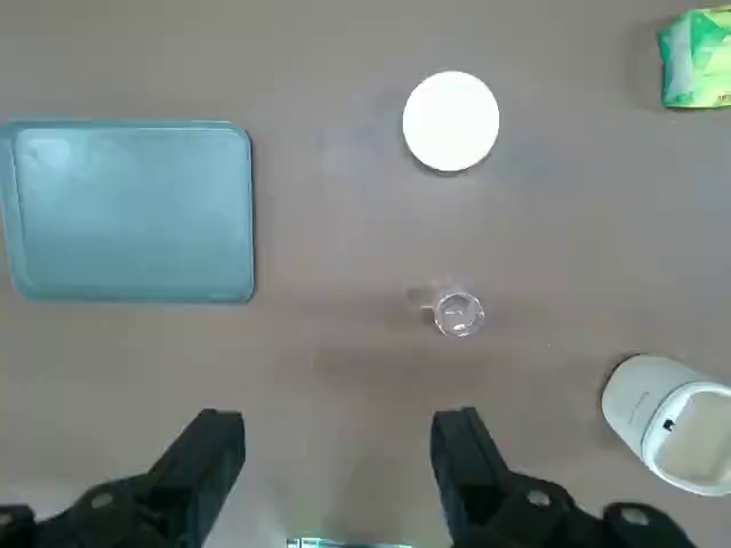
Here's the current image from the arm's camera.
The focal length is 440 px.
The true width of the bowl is 12.0 centimetres.
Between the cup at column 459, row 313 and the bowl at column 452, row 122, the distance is 25.8 centimetres.
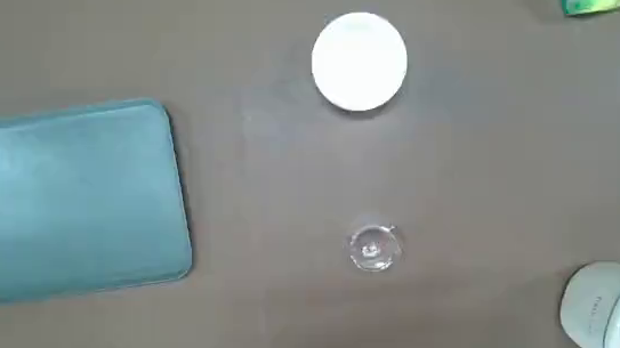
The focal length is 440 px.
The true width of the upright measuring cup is 7.2 centimetres.
